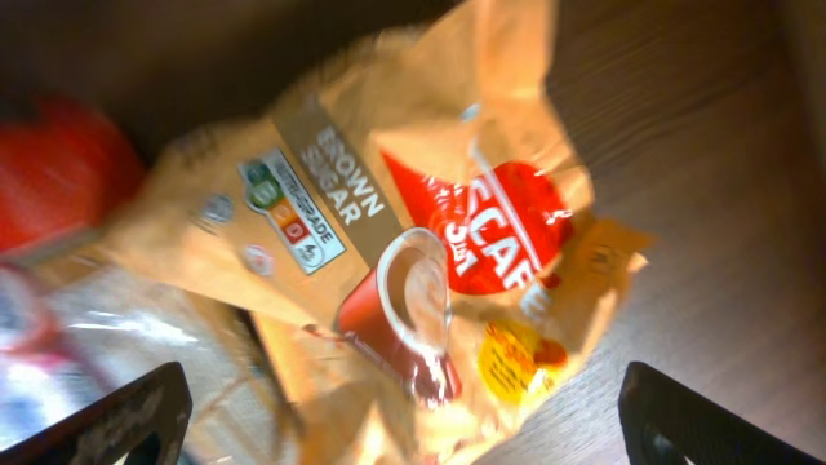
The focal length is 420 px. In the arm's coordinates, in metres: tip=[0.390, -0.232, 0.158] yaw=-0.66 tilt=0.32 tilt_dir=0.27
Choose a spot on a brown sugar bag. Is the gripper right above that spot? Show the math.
Brown sugar bag: pixel (374, 213)
Spot straight below the gripper: (374, 291)
Offset right in the picture ≈ 0.001 m
Offset up in the picture ≈ 0.030 m
Picture right, in the arm's axes = (cos(yaw), sin(yaw)) = (cos(-0.66), sin(-0.66)) = (0.790, -0.613)
Picture up, in the arm's axes = (-sin(yaw), cos(yaw)) = (0.613, 0.790)
Move = offset right * picture right + offset up * picture up = 0.001 * (0.790, -0.613) + 0.030 * (0.613, 0.790) = (0.019, 0.023) m
Target = tip + move = (0.390, -0.232) + (0.019, 0.023) = (0.409, -0.209) m
Distance to move = sqrt(0.019^2 + 0.023^2) = 0.030 m
Lined up (within 0.02 m)? 0.030 >= 0.02, so no
